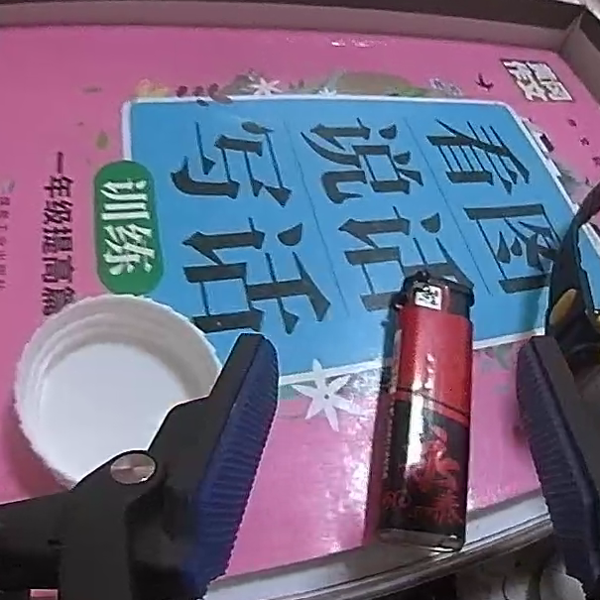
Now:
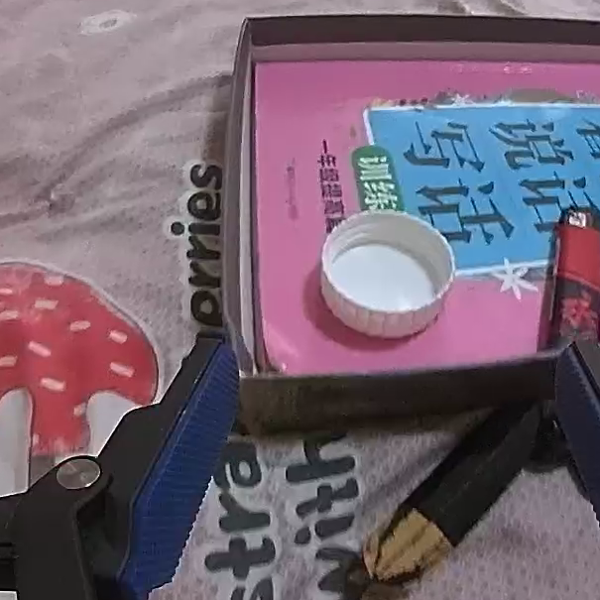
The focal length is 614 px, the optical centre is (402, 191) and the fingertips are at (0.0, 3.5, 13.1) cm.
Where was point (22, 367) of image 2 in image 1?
out of view
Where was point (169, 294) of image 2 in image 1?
out of view
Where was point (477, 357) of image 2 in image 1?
[266, 548]
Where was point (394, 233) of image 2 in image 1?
[138, 326]
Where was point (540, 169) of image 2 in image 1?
[374, 201]
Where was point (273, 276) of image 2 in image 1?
out of view
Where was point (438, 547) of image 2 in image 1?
out of view
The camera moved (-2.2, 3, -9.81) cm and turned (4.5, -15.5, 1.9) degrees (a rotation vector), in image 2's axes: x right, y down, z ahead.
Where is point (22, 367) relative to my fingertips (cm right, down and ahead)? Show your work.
Match in image 1: out of view, so can't triangulate
Estimated depth ≈ 18.3 cm
Right of the camera ≈ -13.7 cm
Down from the camera ≈ 6.3 cm
From the fingertips = (right, down, depth) − fingertips = (-13.7, 6.3, 18.3) − (0.0, 3.5, 13.1) = (-13.7, 2.8, 5.2) cm
If I closed now, would that point be between the fingertips? no
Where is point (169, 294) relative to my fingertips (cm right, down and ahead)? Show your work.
Match in image 1: out of view, so can't triangulate
Estimated depth ≈ 22.5 cm
Right of the camera ≈ -9.1 cm
Down from the camera ≈ 4.0 cm
From the fingertips = (right, down, depth) − fingertips = (-9.1, 4.0, 22.5) − (0.0, 3.5, 13.1) = (-9.1, 0.5, 9.4) cm
If I closed now, would that point be between the fingertips? no
